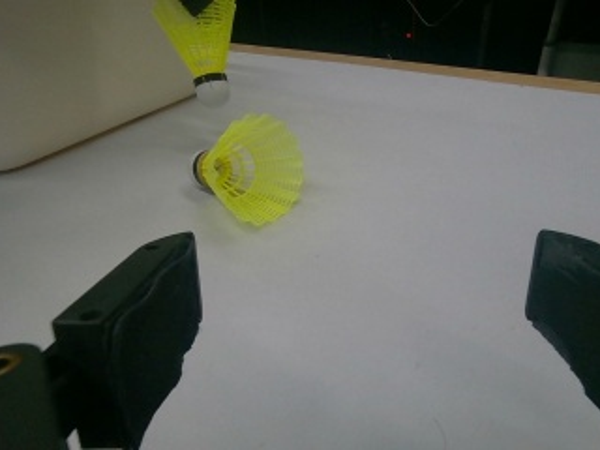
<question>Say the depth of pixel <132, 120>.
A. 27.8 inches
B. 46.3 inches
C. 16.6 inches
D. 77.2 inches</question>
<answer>C. 16.6 inches</answer>
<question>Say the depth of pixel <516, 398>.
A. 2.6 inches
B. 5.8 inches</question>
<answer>B. 5.8 inches</answer>
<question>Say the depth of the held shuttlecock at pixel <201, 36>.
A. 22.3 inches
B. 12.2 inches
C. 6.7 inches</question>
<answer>B. 12.2 inches</answer>
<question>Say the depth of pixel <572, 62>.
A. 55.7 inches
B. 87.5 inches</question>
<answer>A. 55.7 inches</answer>
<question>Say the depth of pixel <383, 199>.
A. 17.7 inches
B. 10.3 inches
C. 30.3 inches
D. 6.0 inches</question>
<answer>B. 10.3 inches</answer>
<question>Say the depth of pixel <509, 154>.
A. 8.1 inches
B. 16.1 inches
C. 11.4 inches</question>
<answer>C. 11.4 inches</answer>
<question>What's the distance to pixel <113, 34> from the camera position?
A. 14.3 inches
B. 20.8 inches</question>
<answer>A. 14.3 inches</answer>
